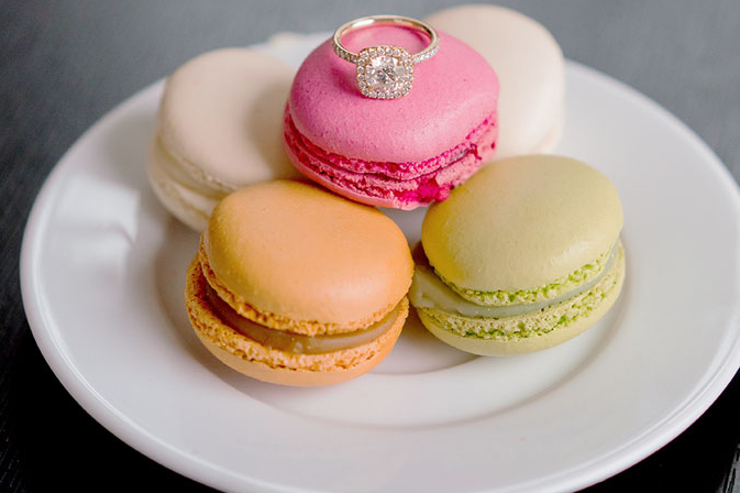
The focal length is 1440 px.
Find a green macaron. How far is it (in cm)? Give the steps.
Location: (520, 255)
Endpoints: (423, 321), (617, 192)
Size in the image = √((617 - 423)² + (321 - 192)²) = 233 px
Physical size ≈ 4.6 cm
Depth = focal length · physical size / size in the image = 1440 · 4.6 / 233 = 28.4 cm
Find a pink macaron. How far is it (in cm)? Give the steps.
Location: (397, 127)
Endpoints: (285, 131), (494, 113)
Size in the image = √((494 - 285)² + (131 - 113)²) = 210 px
Physical size ≈ 4.3 cm
Depth = focal length · physical size / size in the image = 1440 · 4.3 / 210 = 29.5 cm
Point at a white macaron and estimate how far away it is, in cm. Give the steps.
Location: (218, 131)
Endpoints: (174, 215), (260, 52)
Size in the image = √((260 - 174)² + (215 - 52)²) = 184 px
Physical size ≈ 4.0 cm
Depth = focal length · physical size / size in the image = 1440 · 4.0 / 184 = 31.3 cm
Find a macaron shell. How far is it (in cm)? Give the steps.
Location: (277, 359)
Endpoints: (191, 324), (378, 363)
Size in the image = √((378 - 191)² + (363 - 324)²) = 191 px
Physical size ≈ 3.7 cm
Depth = focal length · physical size / size in the image = 1440 · 3.7 / 191 = 27.9 cm
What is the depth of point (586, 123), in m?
0.35
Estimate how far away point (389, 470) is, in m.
0.26
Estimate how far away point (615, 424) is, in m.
0.27
